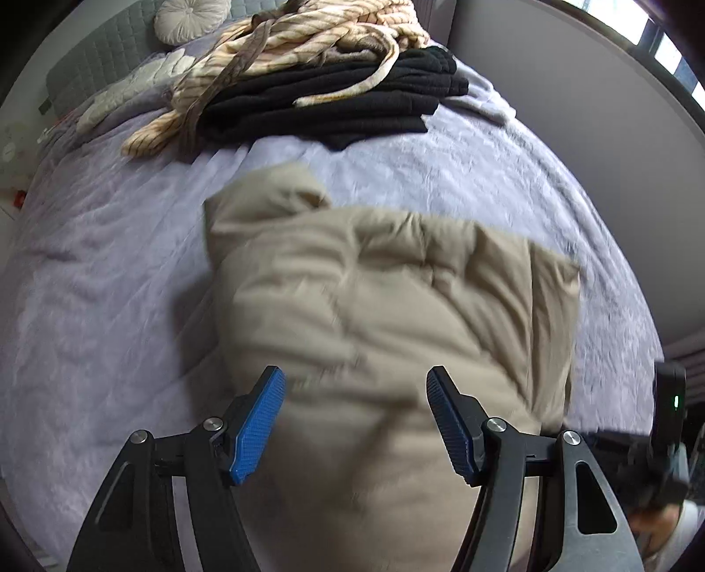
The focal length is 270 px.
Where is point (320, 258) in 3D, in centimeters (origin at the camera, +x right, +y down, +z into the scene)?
(-2.2, -2.7, 16.6)

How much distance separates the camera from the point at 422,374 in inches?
5.43

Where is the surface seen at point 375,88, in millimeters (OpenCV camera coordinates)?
(30, -325, 322)

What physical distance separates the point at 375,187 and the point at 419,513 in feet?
1.079

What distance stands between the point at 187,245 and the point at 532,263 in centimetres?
36.4

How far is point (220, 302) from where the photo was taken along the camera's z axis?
17.0 cm

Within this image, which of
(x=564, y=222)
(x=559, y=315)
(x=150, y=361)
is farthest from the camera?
(x=564, y=222)

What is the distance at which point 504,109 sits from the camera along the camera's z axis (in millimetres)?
361

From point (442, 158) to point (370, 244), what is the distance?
0.255m

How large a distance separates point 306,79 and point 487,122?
1.035 feet

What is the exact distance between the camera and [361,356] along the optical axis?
141 millimetres

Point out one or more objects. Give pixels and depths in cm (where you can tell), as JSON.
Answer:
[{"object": "cream striped fabric", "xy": [287, 39]}, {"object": "folded black garments", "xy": [334, 110], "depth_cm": 31.8}]

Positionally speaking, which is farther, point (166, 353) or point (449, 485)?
point (166, 353)

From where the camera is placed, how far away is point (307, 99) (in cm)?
31.0

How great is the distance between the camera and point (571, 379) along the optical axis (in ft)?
0.761

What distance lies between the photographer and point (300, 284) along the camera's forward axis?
159mm

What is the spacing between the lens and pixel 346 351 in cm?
14.2

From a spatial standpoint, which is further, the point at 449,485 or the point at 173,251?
the point at 173,251
